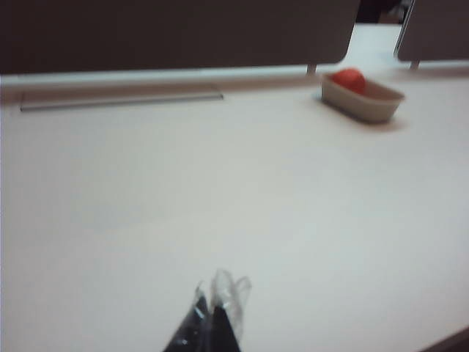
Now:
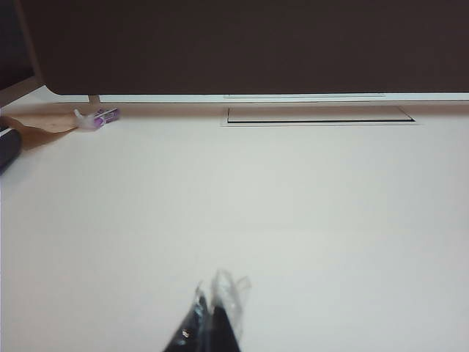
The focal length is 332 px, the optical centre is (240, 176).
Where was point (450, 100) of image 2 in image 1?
[255, 75]
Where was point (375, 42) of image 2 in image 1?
[179, 19]
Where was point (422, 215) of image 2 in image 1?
[217, 192]
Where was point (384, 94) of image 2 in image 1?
[198, 70]
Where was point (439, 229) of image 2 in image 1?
[229, 203]
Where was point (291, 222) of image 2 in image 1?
[86, 223]
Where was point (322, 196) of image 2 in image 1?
[124, 187]
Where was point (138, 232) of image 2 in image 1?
out of view
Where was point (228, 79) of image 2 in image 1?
[17, 57]
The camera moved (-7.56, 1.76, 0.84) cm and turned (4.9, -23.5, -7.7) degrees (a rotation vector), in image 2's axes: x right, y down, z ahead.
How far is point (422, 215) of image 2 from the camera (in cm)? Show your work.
In image 1: (217, 192)
Lens distortion: small
With the camera's turn undone = (217, 192) rotated by (-4.9, 23.5, 7.7) degrees = (354, 229)
Disparity in x = 354 - 422 = -68 px
Pixels from centre = 354 - 240 = 114 px
Depth = (focal length * move right - pixels from centre * move ahead) / disparity = (332 * (-7.56) - 114 * 0.84) / (-68) = (-2509.92 - 95.76) / (-68) = -2605.68 / (-68) = 38.3 cm
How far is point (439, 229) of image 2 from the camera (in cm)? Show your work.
In image 1: (229, 203)
Lens distortion: small
With the camera's turn undone = (229, 203) rotated by (-4.9, 23.5, 7.7) degrees = (366, 243)
Disparity in x = 366 - 439 = -73 px
Pixels from centre = 366 - 240 = 126 px
Depth = (focal length * move right - pixels from centre * move ahead) / disparity = (332 * (-7.56) - 126 * 0.84) / (-73) = (-2509.92 - 105.84) / (-73) = -2615.76 / (-73) = 35.8 cm
